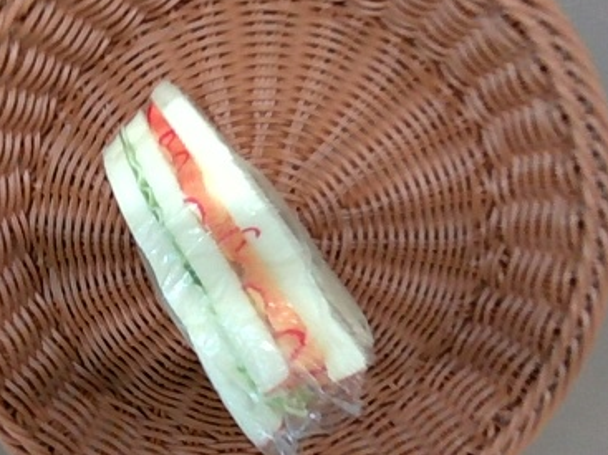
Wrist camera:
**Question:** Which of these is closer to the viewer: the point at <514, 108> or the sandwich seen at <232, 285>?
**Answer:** the sandwich seen at <232, 285>

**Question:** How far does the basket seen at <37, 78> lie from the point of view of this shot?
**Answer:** around 27.0 cm

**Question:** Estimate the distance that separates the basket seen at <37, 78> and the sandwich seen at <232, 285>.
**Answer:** around 13.3 cm

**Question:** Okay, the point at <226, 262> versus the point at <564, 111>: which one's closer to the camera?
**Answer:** the point at <226, 262>

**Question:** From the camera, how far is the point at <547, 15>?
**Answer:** around 25.5 cm

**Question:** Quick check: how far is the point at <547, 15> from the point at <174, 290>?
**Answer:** around 17.3 cm

